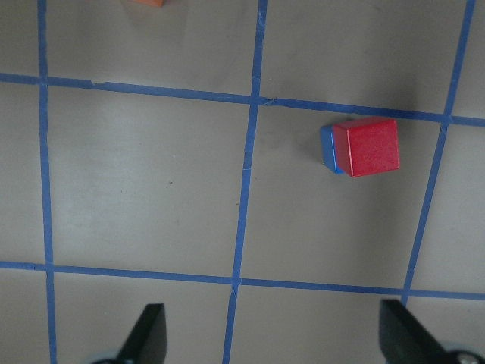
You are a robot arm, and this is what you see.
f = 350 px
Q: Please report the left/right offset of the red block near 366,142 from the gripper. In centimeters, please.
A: 10.5cm right
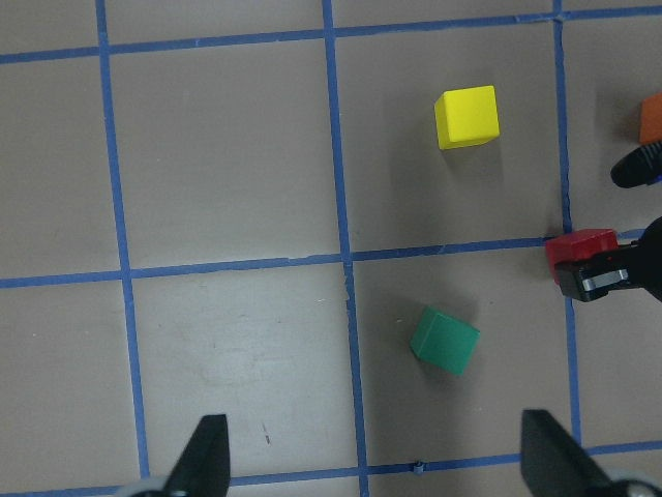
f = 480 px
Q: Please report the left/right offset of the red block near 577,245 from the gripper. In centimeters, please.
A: 22.3cm right
